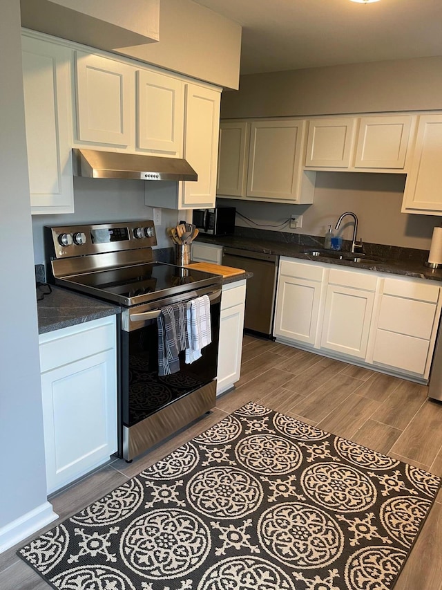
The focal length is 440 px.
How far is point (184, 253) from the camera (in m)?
3.127
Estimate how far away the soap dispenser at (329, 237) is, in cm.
434.0
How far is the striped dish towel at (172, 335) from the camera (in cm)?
234.0
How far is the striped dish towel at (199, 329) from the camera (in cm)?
249.2
